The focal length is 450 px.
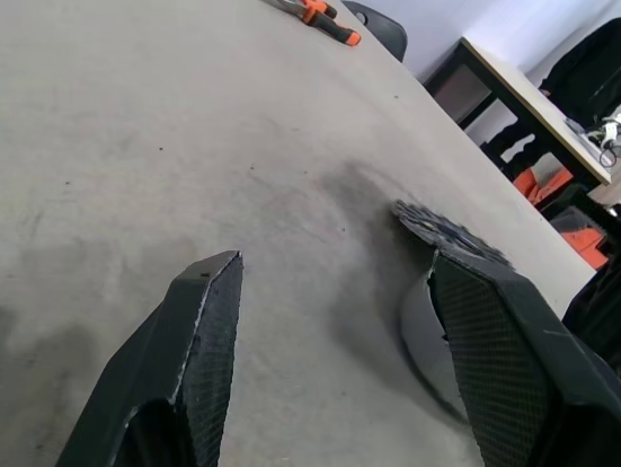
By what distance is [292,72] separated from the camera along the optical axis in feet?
0.973

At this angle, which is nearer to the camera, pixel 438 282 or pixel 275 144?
pixel 438 282

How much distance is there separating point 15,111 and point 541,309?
153mm

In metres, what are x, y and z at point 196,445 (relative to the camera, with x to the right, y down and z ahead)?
(-0.018, 0.033, 0.068)

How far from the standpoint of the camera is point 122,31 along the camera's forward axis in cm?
20.0

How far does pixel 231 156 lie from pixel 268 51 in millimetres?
138

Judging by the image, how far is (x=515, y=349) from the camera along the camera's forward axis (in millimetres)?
69

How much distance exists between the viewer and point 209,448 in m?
0.078

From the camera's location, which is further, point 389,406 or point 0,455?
point 389,406

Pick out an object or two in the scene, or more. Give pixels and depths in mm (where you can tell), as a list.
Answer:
- housing [424,332]
- ribbed lid [452,235]: 262 mm

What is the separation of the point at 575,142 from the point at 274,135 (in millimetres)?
1283

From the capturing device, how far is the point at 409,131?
1.216 feet

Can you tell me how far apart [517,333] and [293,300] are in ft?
0.309

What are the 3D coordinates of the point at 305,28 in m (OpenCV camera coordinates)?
(-0.004, -0.178, 0.380)

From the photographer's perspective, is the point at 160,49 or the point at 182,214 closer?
the point at 182,214

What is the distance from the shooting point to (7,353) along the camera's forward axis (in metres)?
0.090

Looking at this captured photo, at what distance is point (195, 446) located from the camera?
0.067 meters

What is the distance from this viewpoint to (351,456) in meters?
0.126
